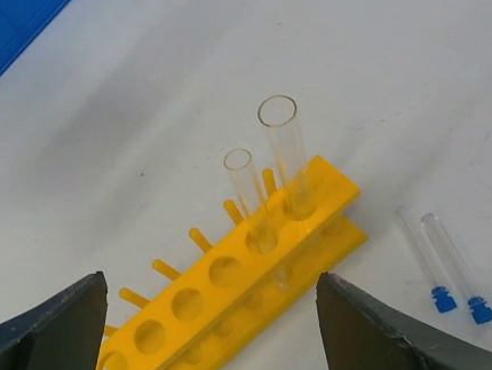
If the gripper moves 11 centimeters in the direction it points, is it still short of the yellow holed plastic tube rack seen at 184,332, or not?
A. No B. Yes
A
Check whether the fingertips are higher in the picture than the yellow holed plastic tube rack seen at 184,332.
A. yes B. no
A
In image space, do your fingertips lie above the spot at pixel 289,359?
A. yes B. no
A
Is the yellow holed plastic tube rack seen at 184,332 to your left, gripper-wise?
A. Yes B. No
A
